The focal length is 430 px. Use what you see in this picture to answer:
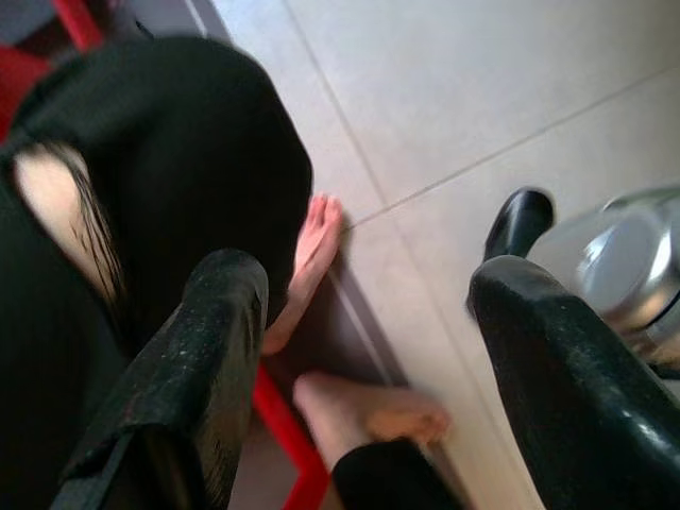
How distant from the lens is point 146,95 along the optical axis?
0.151 meters

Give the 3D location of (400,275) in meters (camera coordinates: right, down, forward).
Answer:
(0.088, 0.038, 0.656)

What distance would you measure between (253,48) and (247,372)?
0.642m

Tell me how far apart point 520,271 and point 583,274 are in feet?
0.819

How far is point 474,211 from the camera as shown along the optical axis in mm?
614

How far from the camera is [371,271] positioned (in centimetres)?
66.0

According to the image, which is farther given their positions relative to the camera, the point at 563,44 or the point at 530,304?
the point at 563,44

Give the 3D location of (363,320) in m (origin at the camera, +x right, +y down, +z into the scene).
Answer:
(0.034, 0.108, 0.672)

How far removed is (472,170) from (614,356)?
1.895 feet

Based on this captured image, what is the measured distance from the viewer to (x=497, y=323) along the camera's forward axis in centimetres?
9.0

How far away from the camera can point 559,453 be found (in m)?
0.065

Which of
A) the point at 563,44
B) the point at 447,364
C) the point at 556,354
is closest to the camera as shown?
the point at 556,354

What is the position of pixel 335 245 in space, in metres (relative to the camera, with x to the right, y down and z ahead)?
(-0.011, -0.008, 0.655)

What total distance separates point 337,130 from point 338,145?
21 mm

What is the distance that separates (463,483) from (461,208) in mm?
438

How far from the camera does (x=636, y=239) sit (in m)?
0.265

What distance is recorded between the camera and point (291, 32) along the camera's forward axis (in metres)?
0.609

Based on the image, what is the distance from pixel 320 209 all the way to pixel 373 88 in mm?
188

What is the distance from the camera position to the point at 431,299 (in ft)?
2.151

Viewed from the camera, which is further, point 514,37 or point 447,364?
point 447,364

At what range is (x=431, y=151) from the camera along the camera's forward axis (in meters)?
0.608

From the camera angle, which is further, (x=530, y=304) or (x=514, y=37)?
(x=514, y=37)

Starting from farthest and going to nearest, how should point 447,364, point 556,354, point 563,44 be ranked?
point 447,364
point 563,44
point 556,354
